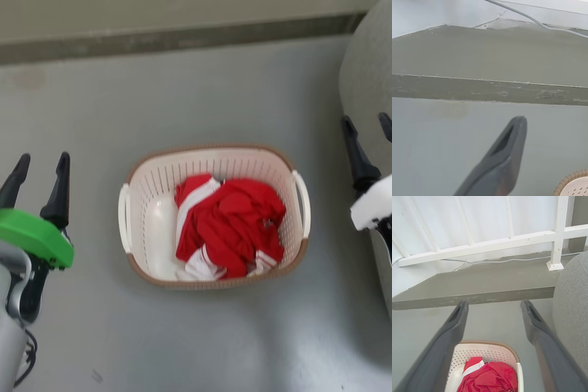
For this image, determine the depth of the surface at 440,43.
0.725 metres
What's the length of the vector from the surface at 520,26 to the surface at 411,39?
0.329 metres
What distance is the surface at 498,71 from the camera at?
0.644 metres
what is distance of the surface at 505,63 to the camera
0.669 metres
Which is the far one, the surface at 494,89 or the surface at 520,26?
the surface at 520,26
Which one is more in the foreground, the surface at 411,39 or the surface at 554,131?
the surface at 554,131
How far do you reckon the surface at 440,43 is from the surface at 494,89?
0.211 metres
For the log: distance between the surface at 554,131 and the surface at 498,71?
0.215 metres
